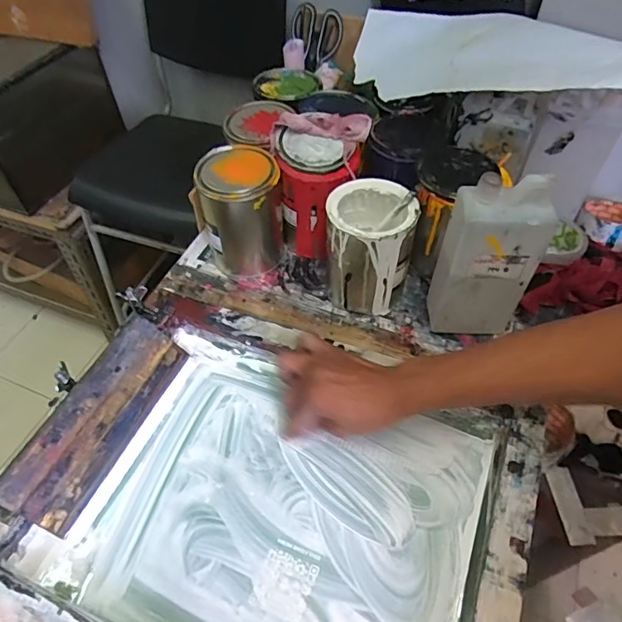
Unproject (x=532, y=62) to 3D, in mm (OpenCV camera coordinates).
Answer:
(290, -324, 625)

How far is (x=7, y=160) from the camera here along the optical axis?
40.05 inches

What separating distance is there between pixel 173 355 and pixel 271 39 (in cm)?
73.9

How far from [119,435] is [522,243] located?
1.540 feet

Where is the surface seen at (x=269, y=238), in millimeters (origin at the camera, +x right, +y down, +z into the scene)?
(-58, -101, 666)

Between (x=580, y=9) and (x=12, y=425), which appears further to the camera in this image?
(x=12, y=425)

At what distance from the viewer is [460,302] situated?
58.2 cm

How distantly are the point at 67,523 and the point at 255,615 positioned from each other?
0.199m

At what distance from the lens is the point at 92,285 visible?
4.151 feet

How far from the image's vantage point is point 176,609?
1.390ft

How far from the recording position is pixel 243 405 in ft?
1.798

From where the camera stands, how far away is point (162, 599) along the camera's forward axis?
16.90 inches

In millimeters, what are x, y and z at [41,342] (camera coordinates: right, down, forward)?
(-853, 98, 1513)

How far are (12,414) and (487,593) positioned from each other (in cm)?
140.9

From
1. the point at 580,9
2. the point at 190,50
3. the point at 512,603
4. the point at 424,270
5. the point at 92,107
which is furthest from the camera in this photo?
the point at 92,107

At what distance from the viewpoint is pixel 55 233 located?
1148 millimetres

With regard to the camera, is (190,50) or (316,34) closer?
(316,34)

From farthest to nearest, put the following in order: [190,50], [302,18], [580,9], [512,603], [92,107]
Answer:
[92,107], [190,50], [580,9], [302,18], [512,603]

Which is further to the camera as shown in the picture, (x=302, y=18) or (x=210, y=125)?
(x=210, y=125)

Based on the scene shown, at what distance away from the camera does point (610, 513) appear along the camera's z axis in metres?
0.486

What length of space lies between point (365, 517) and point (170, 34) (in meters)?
0.985

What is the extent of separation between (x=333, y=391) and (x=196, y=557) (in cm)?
20.1

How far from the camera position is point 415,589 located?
0.414 metres
